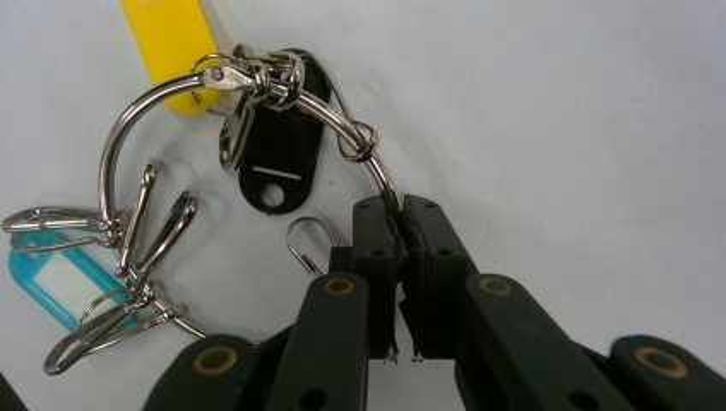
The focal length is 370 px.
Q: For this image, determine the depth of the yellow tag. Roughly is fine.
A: roughly 11 centimeters
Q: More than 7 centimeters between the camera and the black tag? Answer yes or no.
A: yes
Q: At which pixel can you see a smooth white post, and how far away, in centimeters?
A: no smooth white post in this image
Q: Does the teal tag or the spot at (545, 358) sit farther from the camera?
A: the teal tag
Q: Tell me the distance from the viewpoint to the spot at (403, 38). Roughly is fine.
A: roughly 11 centimeters
